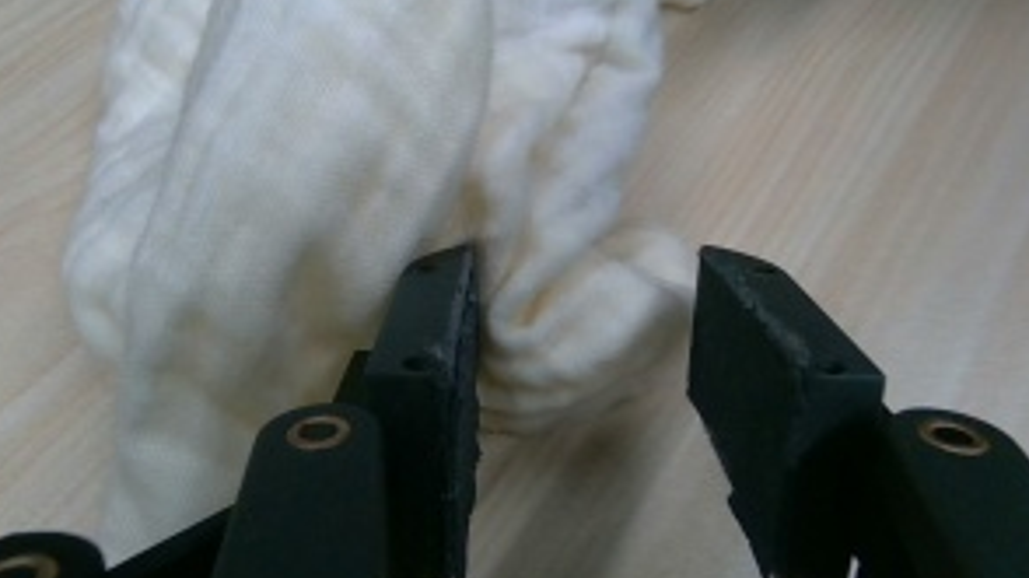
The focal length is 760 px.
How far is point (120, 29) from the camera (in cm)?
13.0
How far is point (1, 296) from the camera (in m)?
0.130
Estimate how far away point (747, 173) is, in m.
0.148
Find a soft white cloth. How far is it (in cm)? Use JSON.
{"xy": [383, 64], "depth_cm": 9.5}
